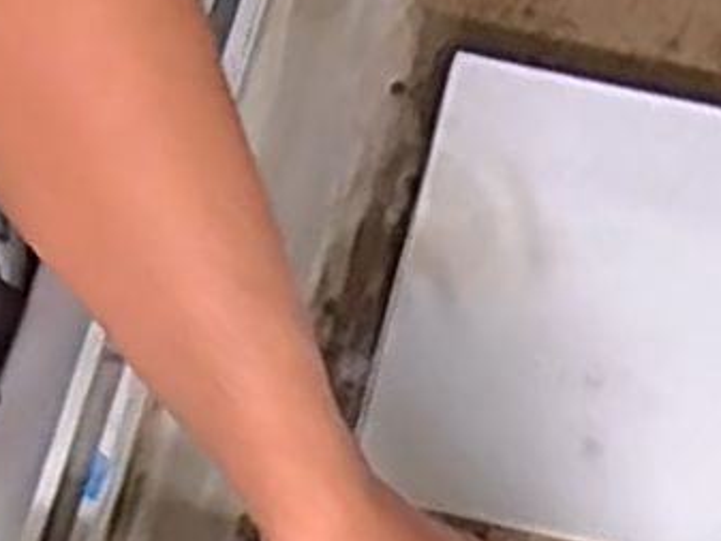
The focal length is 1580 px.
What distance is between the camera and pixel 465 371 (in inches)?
26.91

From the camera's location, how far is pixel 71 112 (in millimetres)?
471

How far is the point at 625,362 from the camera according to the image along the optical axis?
680mm

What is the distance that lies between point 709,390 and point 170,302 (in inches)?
10.71

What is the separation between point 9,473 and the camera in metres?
0.66

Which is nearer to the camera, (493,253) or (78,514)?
(78,514)

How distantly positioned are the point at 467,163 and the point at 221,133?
238mm

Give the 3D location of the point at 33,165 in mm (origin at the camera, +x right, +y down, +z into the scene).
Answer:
(-101, -32, 485)

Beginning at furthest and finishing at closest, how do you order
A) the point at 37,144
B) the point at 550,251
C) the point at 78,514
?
1. the point at 550,251
2. the point at 78,514
3. the point at 37,144

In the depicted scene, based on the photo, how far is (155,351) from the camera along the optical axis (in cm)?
51.6

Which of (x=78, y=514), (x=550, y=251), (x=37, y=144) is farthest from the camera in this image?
(x=550, y=251)

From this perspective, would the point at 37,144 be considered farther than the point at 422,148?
No

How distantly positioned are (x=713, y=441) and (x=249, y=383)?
0.24 m

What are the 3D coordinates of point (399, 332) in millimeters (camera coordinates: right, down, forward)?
(17, 27, 694)

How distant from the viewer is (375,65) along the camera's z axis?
754 mm

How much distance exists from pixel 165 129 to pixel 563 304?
262 millimetres

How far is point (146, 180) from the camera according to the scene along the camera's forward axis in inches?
19.18

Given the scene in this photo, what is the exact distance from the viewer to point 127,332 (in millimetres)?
516

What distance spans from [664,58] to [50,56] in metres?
0.38

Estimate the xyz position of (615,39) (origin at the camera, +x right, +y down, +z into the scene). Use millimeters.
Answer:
(122, -111, 762)

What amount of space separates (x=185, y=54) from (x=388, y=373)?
0.24m

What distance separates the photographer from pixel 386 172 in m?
0.74

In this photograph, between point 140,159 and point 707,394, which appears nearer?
point 140,159
